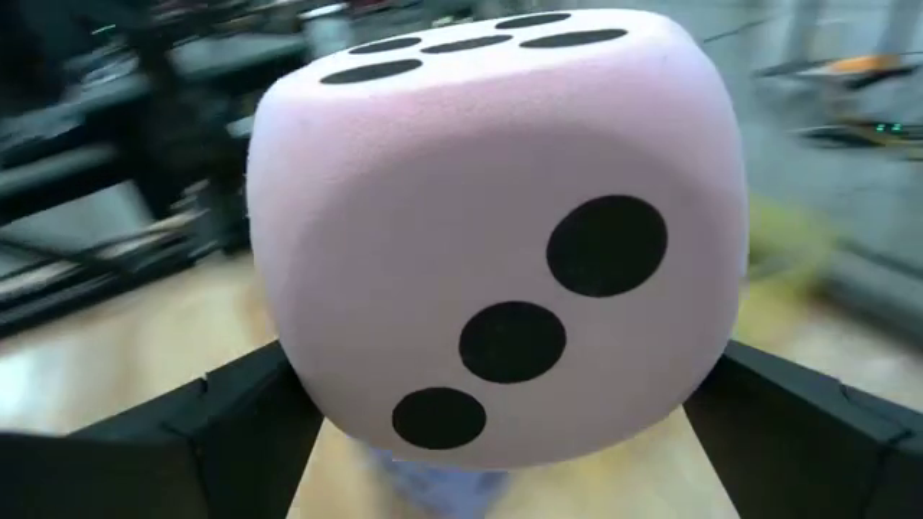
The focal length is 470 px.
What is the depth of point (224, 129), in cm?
49.3
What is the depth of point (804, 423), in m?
0.069
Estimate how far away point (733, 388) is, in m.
0.085
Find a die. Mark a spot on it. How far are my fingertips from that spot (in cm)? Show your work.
Where the fingertips would meet: at (507, 340), depth ≈ 10.9 cm
Die: at (496, 229), depth ≈ 6.3 cm
Ahead = object depth - fingertip depth = 6.3 - 10.9 = -4.6 cm
Right of the fingertips ≈ -0.6 cm
Down from the fingertips ≈ -2.3 cm
Distance = √(ahead² + right² + down²) = √((-4.6)² + (-0.6)² + (-2.3)²) = 5.2 cm
